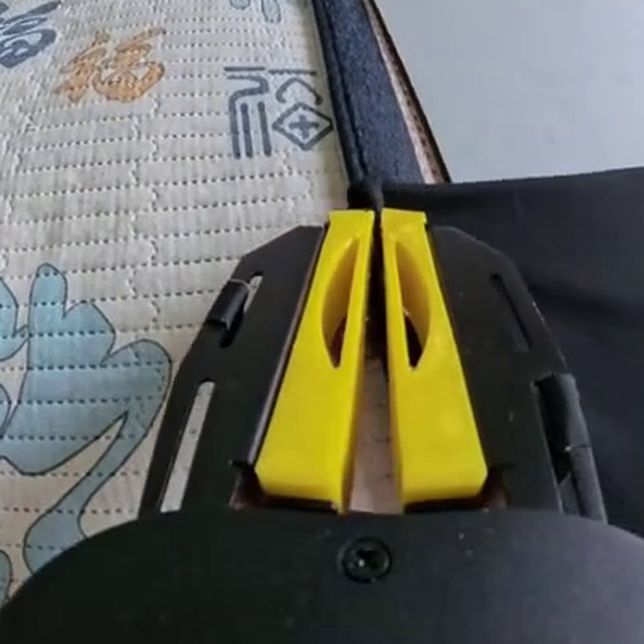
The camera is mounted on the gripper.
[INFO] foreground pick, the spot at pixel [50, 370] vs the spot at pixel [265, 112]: spot at pixel [50, 370]
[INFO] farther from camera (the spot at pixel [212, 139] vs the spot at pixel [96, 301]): spot at pixel [212, 139]
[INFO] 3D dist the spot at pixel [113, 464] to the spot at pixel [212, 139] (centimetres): 23
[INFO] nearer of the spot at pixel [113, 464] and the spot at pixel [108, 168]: spot at pixel [113, 464]
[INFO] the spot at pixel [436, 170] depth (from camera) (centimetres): 31
